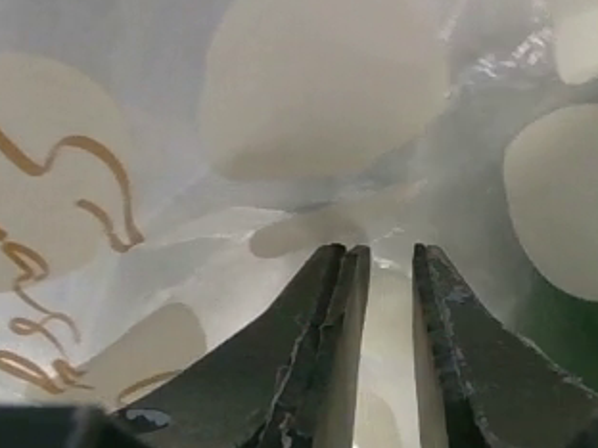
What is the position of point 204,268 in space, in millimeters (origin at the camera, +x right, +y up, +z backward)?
(-18, -8, -163)

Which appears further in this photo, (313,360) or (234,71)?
(234,71)

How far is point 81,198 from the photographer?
0.504 feet

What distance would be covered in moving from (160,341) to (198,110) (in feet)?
0.170

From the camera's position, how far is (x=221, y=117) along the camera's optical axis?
144mm

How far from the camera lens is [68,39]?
0.138 meters

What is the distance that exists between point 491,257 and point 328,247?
3.4 cm

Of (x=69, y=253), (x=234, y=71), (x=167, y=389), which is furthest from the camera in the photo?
(x=69, y=253)

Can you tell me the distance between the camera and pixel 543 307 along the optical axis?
6.16 inches

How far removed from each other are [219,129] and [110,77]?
0.020 meters

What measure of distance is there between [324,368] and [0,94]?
0.268ft

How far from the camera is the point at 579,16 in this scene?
134 millimetres

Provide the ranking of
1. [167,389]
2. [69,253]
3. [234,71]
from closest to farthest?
1. [167,389]
2. [234,71]
3. [69,253]

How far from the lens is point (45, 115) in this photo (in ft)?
0.477

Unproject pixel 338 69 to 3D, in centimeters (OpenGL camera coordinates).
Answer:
(0.6, 2.6, -14.0)

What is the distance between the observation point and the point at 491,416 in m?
0.073

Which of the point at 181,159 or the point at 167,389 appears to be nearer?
the point at 167,389

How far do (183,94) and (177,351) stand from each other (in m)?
0.056

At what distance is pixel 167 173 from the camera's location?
0.151 meters

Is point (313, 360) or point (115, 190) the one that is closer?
point (313, 360)

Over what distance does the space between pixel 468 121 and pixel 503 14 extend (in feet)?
0.067

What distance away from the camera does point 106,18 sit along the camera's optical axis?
0.136 metres

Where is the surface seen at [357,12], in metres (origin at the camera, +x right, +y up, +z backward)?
(0.009, 0.035, -0.135)
